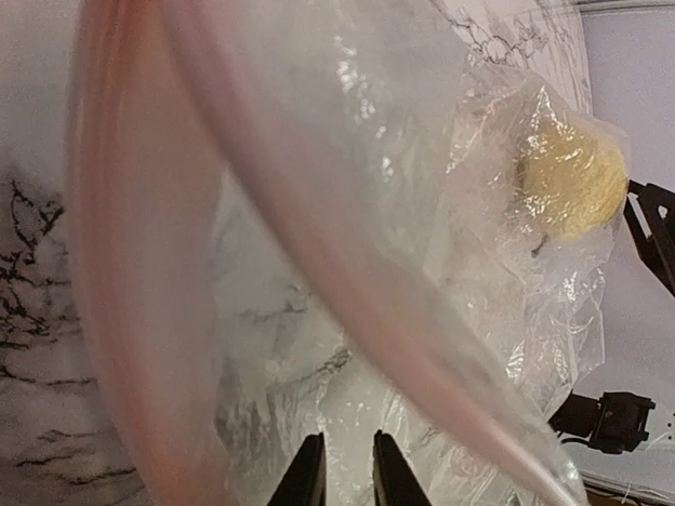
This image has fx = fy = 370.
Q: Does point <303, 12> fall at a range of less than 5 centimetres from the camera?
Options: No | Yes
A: No
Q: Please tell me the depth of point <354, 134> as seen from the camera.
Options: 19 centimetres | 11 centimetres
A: 11 centimetres
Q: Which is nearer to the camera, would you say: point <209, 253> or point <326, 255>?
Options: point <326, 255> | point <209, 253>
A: point <209, 253>
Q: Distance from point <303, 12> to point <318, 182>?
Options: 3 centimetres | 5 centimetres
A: 5 centimetres
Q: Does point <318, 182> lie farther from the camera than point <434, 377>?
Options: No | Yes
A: No
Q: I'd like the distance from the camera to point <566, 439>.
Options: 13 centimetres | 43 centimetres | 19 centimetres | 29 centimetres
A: 43 centimetres
